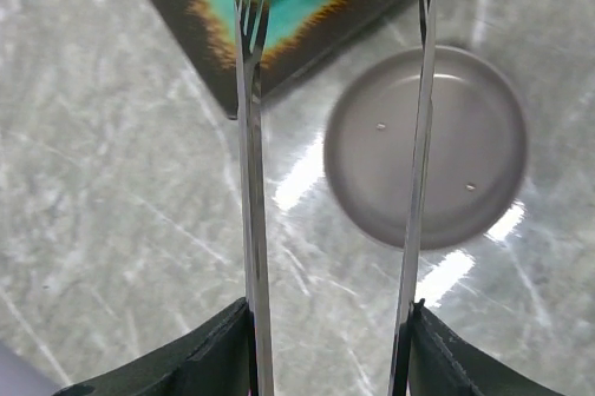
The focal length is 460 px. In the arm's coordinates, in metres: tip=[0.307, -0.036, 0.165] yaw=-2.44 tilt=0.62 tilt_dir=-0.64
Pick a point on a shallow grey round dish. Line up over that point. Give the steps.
Shallow grey round dish: pixel (478, 134)
Where the gripper would land: (375, 227)
Gap right in the picture ≈ 0.055 m
Gap up in the picture ≈ 0.051 m
Picture right, in the arm's axes = (cos(yaw), sin(yaw)) = (cos(-2.44), sin(-2.44)) = (-0.764, -0.645)
Picture up, in the arm's axes = (-sin(yaw), cos(yaw)) = (0.645, -0.764)
Move = gap right * picture right + gap up * picture up = 0.055 * (-0.764, -0.645) + 0.051 * (0.645, -0.764) = (-0.009, -0.074) m
Target = tip + move = (0.307, -0.036) + (-0.009, -0.074) = (0.298, -0.110) m
Length of the move = sqrt((-0.009)^2 + (-0.074)^2) = 0.075 m
Lined up to begin with (within 0.02 m)? 0.075 >= 0.02, so no
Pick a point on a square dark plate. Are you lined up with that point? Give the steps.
Square dark plate: pixel (308, 25)
Where the gripper would land: (375, 227)
Gap right in the picture ≈ -0.040 m
Gap up in the picture ≈ 0.109 m
Picture right, in the arm's axes = (cos(yaw), sin(yaw)) = (cos(-2.44), sin(-2.44)) = (-0.764, -0.645)
Picture up, in the arm's axes = (-sin(yaw), cos(yaw)) = (0.645, -0.764)
Move = gap right * picture right + gap up * picture up = -0.040 * (-0.764, -0.645) + 0.109 * (0.645, -0.764) = (0.101, -0.057) m
Target = tip + move = (0.307, -0.036) + (0.101, -0.057) = (0.408, -0.093) m
Length of the move = sqrt(0.101^2 + (-0.057)^2) = 0.116 m
Lined up (within 0.02 m)? 0.116 >= 0.02, so no
